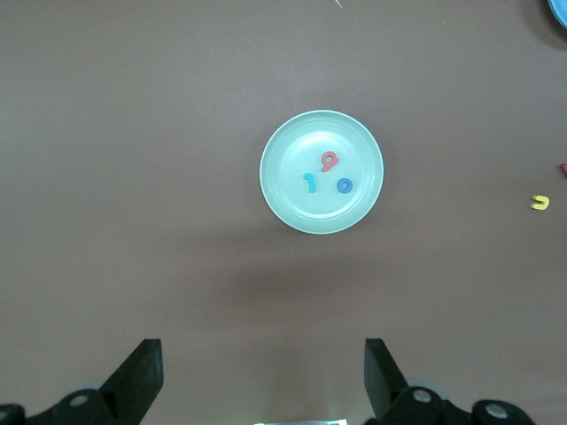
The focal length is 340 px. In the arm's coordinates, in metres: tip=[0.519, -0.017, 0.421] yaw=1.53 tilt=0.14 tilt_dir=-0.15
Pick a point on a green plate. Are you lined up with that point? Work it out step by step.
Green plate: pixel (283, 199)
Going straight down, the gripper lands at: (283, 197)
Gap right in the picture: about 0.000 m
Gap up in the picture: about -0.003 m
Picture right, in the arm's axes = (cos(yaw), sin(yaw)) = (cos(1.53), sin(1.53)) = (0.041, 0.999)
Picture up, in the arm's axes = (-sin(yaw), cos(yaw)) = (-0.999, 0.041)
Move = gap right * picture right + gap up * picture up = 0.000 * (0.041, 0.999) + (-0.003) * (-0.999, 0.041) = (0.003, 0.000) m
New position = tip + move = (0.519, -0.017) + (0.003, 0.000) = (0.522, -0.017) m
Distance to move = sqrt(0.003^2 + 0.000^2) = 0.003 m
Lined up (within 0.02 m)? 0.003 < 0.02, so yes
